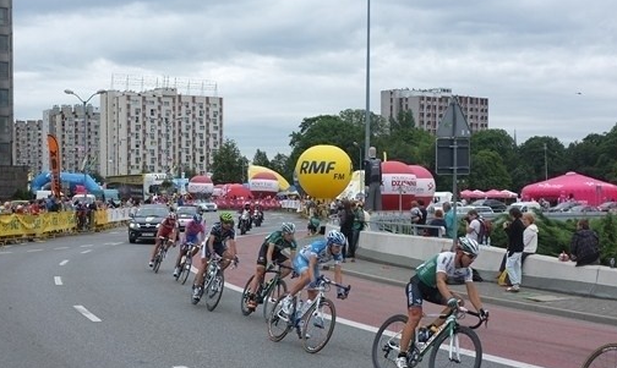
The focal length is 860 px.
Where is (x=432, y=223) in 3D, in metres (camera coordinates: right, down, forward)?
(3.65, 1.15, 25.40)

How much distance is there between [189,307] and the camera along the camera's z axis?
15.7 meters

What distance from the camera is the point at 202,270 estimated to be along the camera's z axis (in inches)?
625

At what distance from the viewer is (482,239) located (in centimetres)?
2355

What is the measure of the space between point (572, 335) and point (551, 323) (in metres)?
1.40

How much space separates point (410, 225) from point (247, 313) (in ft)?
34.7

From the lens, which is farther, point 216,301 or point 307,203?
point 307,203

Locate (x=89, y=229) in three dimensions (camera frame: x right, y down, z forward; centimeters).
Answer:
(-1278, 265, 4998)

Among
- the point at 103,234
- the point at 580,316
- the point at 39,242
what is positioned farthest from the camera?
the point at 103,234

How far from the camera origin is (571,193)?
59.6 m

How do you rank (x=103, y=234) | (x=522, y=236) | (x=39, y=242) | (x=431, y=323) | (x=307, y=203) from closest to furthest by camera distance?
(x=431, y=323) < (x=522, y=236) < (x=39, y=242) < (x=103, y=234) < (x=307, y=203)

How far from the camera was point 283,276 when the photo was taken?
42.8 feet

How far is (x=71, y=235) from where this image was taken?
4617 centimetres

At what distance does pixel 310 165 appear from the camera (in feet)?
164

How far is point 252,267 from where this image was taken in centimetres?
2599

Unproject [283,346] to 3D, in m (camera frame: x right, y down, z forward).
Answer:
(-0.34, 2.23, 11.72)

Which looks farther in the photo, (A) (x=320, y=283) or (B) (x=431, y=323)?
(A) (x=320, y=283)

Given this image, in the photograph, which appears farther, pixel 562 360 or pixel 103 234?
pixel 103 234

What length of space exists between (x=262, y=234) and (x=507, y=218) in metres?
24.4

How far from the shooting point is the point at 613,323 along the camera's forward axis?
14273mm

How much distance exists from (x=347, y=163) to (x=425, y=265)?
4186 cm

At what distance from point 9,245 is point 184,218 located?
9.74 metres

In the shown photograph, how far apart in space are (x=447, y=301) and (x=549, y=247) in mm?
16030
